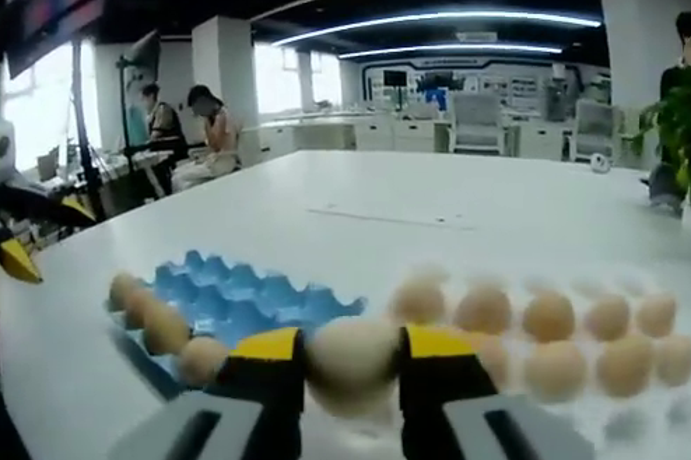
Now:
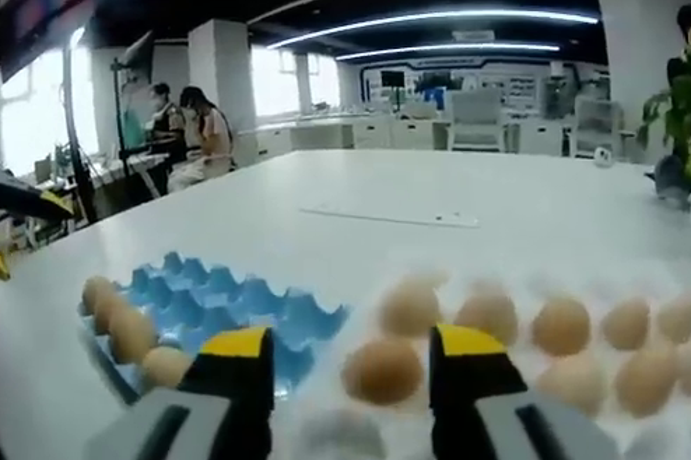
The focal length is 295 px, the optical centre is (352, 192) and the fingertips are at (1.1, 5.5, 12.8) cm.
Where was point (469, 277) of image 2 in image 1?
[469, 274]
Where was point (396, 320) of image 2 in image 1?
[407, 312]
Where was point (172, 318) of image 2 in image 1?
[201, 311]
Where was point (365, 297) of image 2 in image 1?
[377, 291]
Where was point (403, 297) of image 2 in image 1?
[411, 291]
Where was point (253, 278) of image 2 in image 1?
[275, 275]
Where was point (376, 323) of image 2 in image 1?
[389, 314]
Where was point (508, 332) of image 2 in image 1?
[501, 322]
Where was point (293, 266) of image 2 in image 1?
[308, 263]
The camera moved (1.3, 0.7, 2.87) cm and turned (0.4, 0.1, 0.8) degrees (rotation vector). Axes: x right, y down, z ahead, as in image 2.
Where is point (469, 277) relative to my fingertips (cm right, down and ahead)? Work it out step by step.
In image 1: (469, 274)
Lens distortion: small
Corrected for the turn = (469, 274) rotated by (-0.4, -0.1, -0.8) degrees = (470, 275)
Disparity in y = 275 - 277 = -2 px, too small to triangulate
Depth by eye ≈ 21.8 cm
Right of the camera ≈ 9.5 cm
Down from the camera ≈ 6.9 cm
From the fingertips = (right, down, depth) - fingertips = (9.5, 6.9, 21.8) - (1.1, 5.5, 12.8) = (8.4, 1.4, 9.0) cm
Between the fingers? no
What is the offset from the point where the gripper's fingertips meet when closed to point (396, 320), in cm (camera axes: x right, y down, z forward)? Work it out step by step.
In image 1: (407, 312)
Lens distortion: too large to triangulate
Depth by eye ≈ 16.8 cm
Right of the camera ≈ 2.7 cm
Down from the camera ≈ 7.9 cm
From the fingertips = (right, down, depth) - fingertips = (2.7, 7.9, 16.8) - (1.1, 5.5, 12.8) = (1.6, 2.4, 4.0) cm
Between the fingers? no
